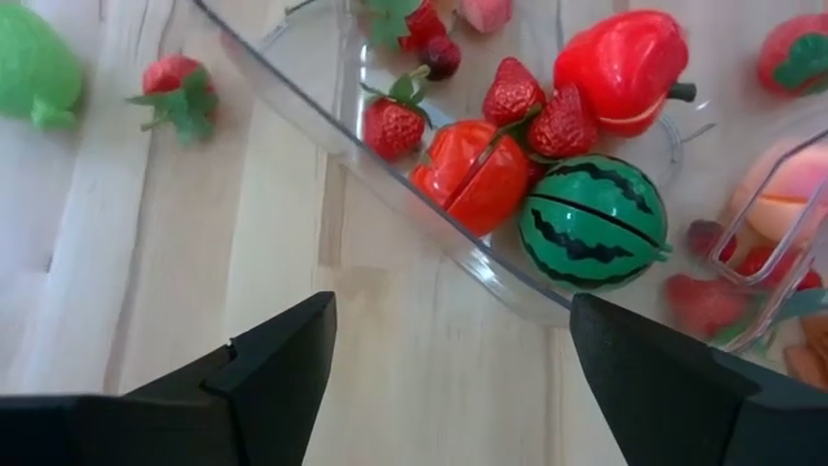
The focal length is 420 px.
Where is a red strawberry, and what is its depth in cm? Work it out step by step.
Location: (515, 95)
Endpoints: (482, 111), (532, 75)
Span in pixels = √((532 - 482)² + (111 - 75)²) = 62 px
Actual span ≈ 3.0 cm
Depth = focal length · actual span / span in pixels = 420 · 3.0 / 62 = 20.3 cm
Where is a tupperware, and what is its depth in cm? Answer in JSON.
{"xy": [731, 150], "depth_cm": 24.1}
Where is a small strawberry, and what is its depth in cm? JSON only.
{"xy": [179, 95], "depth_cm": 20.1}
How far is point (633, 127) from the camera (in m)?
0.200
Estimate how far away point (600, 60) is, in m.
0.194
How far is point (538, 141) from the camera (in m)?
0.203
